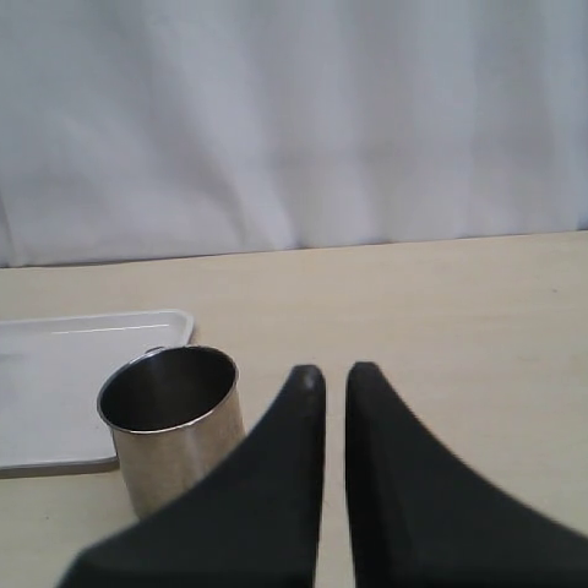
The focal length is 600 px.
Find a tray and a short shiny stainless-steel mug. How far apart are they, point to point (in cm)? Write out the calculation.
Tray: at (34, 423), depth ≈ 46.9 cm
Short shiny stainless-steel mug: at (170, 404), depth ≈ 41.0 cm
Offset across the image ≈ 12.1 cm
Depth offset = 46.9 - 41.0 = 5.9 cm
Straight-line distance = sqrt(offset across the image^2 + depth offset^2) = sqrt(12.1^2 + 5.9^2) = 13.5 cm
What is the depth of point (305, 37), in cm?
61.4
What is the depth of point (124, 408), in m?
0.379
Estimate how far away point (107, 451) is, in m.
0.423
